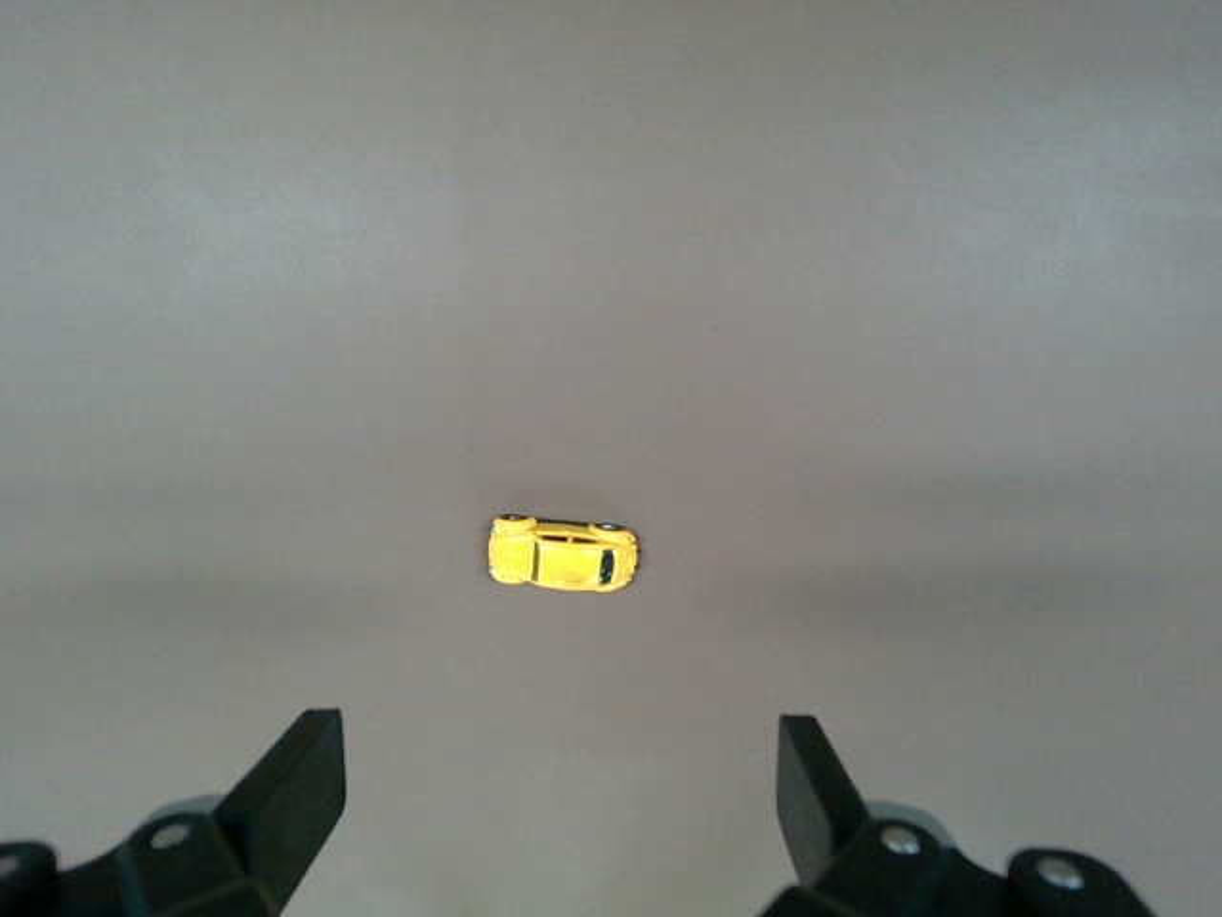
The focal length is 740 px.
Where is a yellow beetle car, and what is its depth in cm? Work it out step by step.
Position in the image: (545, 553)
Edge pixels: (489, 546), (637, 562)
Span in pixels = sqrt((637 - 489)^2 + (562 - 546)^2) = 149 px
True span ≈ 10.5 cm
Depth = focal length * true span / span in pixels = 740 * 10.5 / 149 = 52.1 cm
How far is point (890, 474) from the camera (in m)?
0.52
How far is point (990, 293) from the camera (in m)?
0.49
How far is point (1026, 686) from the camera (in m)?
0.55
